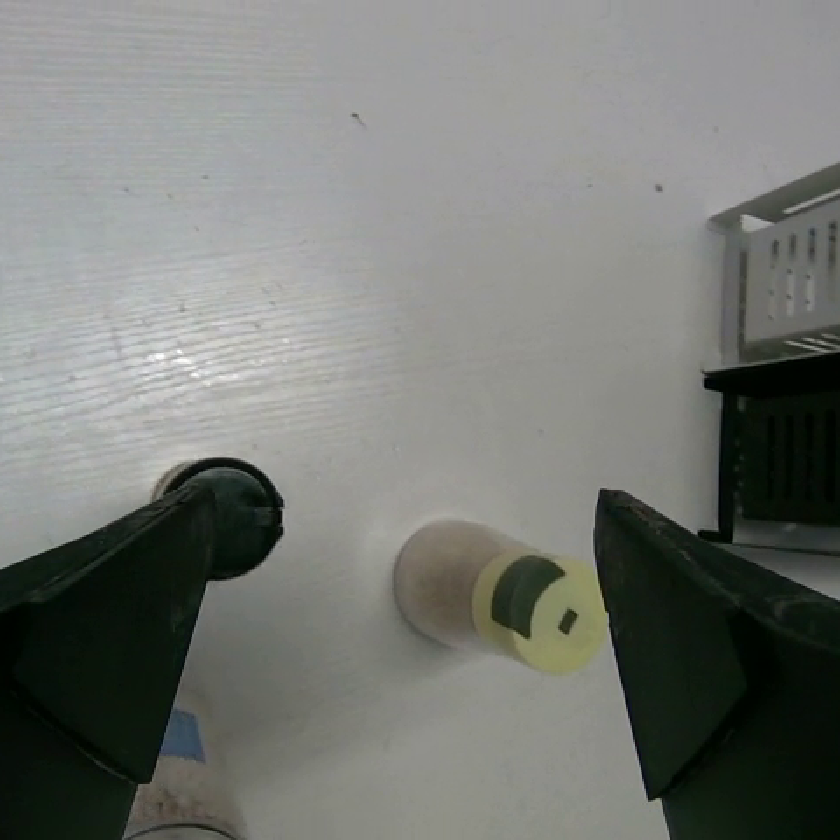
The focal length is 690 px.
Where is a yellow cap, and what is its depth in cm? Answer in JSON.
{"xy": [538, 604], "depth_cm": 27.1}
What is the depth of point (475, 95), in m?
0.399
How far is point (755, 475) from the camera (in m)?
0.423
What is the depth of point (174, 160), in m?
0.329
